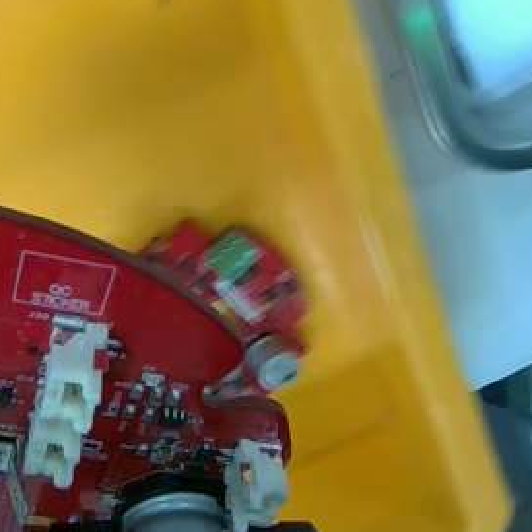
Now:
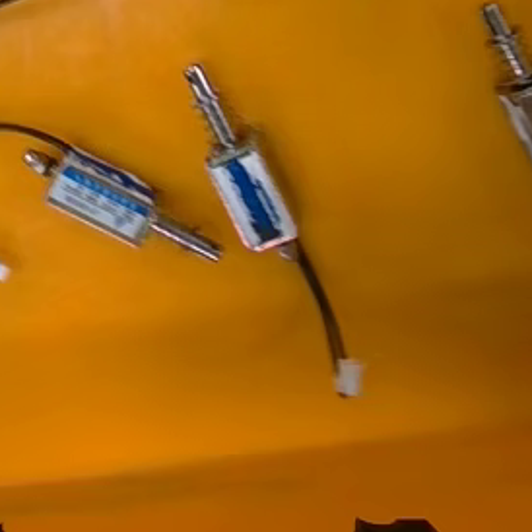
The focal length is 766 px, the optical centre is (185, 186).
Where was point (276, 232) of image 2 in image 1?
out of view
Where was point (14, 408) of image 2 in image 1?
out of view
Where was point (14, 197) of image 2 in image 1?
out of view
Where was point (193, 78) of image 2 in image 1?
out of view
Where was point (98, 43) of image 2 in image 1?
out of view
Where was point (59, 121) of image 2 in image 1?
out of view
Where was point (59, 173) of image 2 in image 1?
out of view
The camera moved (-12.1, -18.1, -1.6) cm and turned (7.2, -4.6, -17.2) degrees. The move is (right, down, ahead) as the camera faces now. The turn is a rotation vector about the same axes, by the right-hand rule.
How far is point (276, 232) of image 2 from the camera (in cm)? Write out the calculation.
In image 1: out of view, so can't triangulate
Depth ~ 20.8 cm
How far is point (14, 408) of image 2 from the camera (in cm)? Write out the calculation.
In image 1: out of view, so can't triangulate
Depth ~ 24.5 cm
